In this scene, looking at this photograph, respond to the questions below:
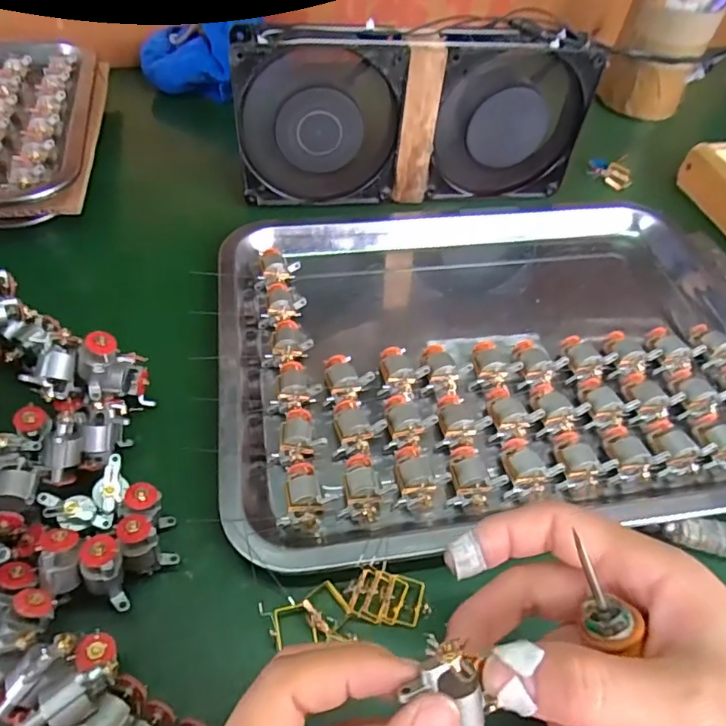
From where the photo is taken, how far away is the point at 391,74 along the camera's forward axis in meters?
0.390

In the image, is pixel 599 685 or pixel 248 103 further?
pixel 248 103

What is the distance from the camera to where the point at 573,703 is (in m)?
0.151

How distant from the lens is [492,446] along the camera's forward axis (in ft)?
1.072

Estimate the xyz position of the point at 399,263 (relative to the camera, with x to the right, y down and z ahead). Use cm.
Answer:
(3.4, -9.3, 52.6)

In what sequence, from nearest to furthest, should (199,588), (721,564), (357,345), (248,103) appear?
1. (199,588)
2. (721,564)
3. (248,103)
4. (357,345)

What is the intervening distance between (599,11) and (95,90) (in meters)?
0.569

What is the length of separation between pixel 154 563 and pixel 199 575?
0.023m

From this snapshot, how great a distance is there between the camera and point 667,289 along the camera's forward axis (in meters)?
0.424

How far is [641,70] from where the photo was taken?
1.846 feet

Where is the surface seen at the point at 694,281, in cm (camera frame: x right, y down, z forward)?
(24.3, -6.0, 41.1)

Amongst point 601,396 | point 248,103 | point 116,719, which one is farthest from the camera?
point 248,103

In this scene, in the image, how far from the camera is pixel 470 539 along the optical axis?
0.198m

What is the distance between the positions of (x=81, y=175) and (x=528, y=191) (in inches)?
14.18

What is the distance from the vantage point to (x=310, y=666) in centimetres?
16.2

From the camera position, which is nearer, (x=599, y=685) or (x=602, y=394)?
(x=599, y=685)

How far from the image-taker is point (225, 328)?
0.348 metres

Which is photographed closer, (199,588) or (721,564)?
(199,588)

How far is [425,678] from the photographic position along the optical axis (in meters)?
0.164

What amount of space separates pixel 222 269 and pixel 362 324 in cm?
28.7

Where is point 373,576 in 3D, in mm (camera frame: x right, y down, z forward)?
(5, 98, 258)

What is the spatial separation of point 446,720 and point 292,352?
0.223 m

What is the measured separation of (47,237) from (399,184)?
281mm
